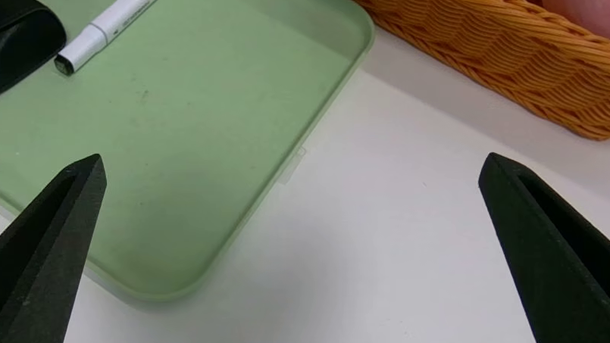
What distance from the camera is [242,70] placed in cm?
34.5

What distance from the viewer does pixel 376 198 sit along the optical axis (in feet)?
1.05

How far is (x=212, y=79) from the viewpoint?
1.105ft

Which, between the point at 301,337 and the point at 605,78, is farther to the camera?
the point at 605,78

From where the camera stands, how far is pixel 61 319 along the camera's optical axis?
8.7cm

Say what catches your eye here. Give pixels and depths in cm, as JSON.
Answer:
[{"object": "green tray", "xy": [185, 143], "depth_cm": 31.0}, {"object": "white marker", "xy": [129, 5], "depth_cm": 33.5}, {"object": "orange basket", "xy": [486, 44], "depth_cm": 34.4}]

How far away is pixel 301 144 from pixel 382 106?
0.226ft

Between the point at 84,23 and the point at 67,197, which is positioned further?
the point at 84,23

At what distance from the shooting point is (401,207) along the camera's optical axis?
321mm

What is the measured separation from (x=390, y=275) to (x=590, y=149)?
187 millimetres

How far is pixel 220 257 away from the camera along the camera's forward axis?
0.28 m

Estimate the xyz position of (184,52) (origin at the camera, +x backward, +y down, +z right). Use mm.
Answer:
(-343, -84, -85)

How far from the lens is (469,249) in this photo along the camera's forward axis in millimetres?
316

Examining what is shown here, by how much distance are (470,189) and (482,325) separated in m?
0.09

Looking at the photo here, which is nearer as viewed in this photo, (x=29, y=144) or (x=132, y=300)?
(x=132, y=300)

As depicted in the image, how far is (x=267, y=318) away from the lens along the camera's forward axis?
0.27m

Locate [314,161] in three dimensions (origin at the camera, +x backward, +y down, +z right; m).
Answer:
(-0.324, -0.006, 0.005)

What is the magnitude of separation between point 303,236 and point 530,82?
0.620 feet
